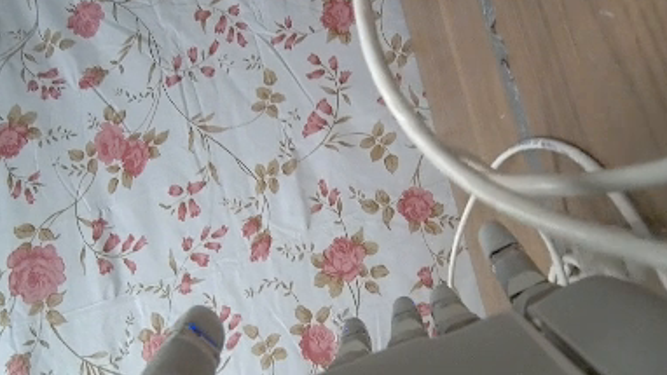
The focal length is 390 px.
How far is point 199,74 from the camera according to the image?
623 mm

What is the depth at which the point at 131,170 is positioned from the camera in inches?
23.57

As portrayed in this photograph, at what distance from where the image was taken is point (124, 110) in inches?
24.67

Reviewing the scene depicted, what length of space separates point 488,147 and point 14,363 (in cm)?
65.6

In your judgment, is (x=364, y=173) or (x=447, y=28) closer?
(x=447, y=28)

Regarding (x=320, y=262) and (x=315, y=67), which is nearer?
(x=320, y=262)

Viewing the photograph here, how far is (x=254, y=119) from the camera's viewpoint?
1.934ft

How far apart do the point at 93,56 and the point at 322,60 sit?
370 millimetres

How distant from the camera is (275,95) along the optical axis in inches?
23.39

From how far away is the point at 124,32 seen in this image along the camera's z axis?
0.663m

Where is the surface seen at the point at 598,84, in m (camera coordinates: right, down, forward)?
(0.118, -0.041, 0.175)

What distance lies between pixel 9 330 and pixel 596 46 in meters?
0.720

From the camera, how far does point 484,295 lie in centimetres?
47.1

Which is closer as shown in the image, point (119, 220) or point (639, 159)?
point (639, 159)

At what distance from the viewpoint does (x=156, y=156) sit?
599mm

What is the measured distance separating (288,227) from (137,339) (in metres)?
0.255

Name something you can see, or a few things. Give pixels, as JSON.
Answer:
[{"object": "cable", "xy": [618, 180]}]

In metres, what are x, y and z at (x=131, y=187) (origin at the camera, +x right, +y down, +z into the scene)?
(-0.297, 0.003, 0.591)
